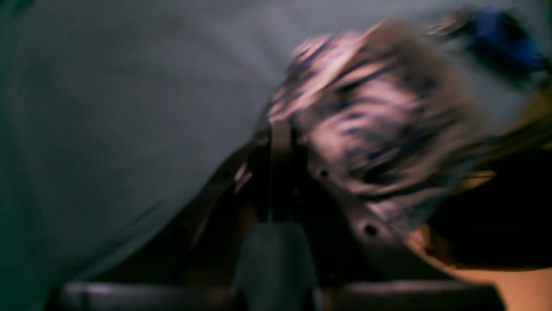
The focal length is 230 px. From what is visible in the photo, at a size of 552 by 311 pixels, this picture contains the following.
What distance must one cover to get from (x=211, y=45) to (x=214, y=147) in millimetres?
146

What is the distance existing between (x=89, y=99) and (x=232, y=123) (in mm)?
155

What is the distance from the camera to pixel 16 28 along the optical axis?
0.266m

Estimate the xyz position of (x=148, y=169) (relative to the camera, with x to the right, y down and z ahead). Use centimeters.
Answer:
(-13.4, 1.1, 23.8)

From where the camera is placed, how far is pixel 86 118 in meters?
0.244

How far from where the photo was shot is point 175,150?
0.250 metres

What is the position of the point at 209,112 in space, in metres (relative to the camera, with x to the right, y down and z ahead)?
(-0.083, -0.053, 0.274)

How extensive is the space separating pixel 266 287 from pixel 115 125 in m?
0.227

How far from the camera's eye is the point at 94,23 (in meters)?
0.288

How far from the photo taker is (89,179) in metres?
0.224

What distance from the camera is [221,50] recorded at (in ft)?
1.013

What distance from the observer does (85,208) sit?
0.704 ft

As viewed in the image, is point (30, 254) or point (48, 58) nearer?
point (30, 254)

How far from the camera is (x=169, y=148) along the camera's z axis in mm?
250

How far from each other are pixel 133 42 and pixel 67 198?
19.6cm

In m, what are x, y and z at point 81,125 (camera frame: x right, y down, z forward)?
(-0.207, -0.034, 0.241)

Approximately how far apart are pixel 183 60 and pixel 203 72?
0.097 ft

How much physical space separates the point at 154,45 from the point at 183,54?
3.8 centimetres

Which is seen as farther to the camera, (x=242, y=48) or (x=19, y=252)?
(x=242, y=48)

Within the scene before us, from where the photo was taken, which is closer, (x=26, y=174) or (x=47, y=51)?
(x=26, y=174)

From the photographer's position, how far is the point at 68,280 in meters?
0.192
